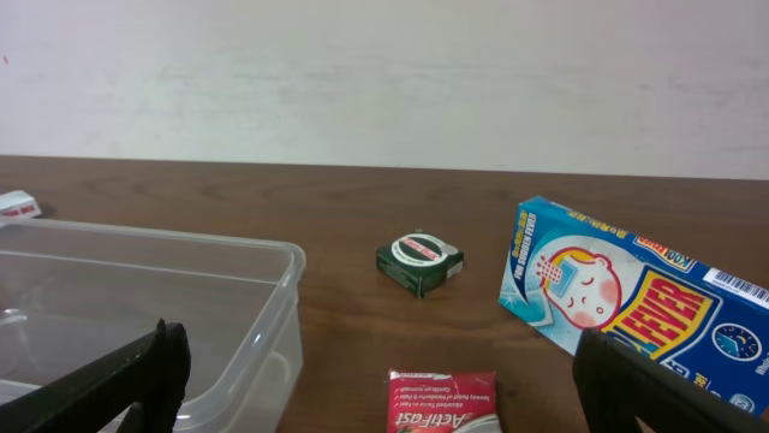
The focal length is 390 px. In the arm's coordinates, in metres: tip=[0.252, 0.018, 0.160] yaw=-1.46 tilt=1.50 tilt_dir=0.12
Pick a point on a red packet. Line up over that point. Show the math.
Red packet: pixel (441, 403)
Where the gripper would land: below the image
Offset right in the image: about 0.027 m
Offset up in the image: about 0.083 m
Image right, in the arm's axes = (cos(yaw), sin(yaw)) = (cos(-1.46), sin(-1.46)) = (0.111, -0.994)
Image up, in the arm's axes = (-sin(yaw), cos(yaw)) = (0.994, 0.111)
Move = offset right * image right + offset up * image up = 0.027 * (0.111, -0.994) + 0.083 * (0.994, 0.111) = (0.085, -0.018) m
Goal = tip + move = (0.252, 0.018) + (0.085, -0.018) = (0.337, 0.000) m
Length of the move = sqrt(0.085^2 + (-0.018)^2) = 0.087 m
Lined up before the move (within 0.02 m)? 0.087 >= 0.02, so no
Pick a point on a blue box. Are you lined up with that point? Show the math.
Blue box: pixel (594, 277)
Where the gripper would land: below the image
Offset right in the image: about 0.142 m
Offset up in the image: about 0.151 m
Image right, in the arm's axes = (cos(yaw), sin(yaw)) = (cos(-1.46), sin(-1.46)) = (0.111, -0.994)
Image up, in the arm's axes = (-sin(yaw), cos(yaw)) = (0.994, 0.111)
Move = offset right * image right + offset up * image up = 0.142 * (0.111, -0.994) + 0.151 * (0.994, 0.111) = (0.166, -0.124) m
Goal = tip + move = (0.252, 0.018) + (0.166, -0.124) = (0.418, -0.106) m
Length of the move = sqrt(0.166^2 + (-0.124)^2) = 0.207 m
Lined up (within 0.02 m)? 0.207 >= 0.02, so no
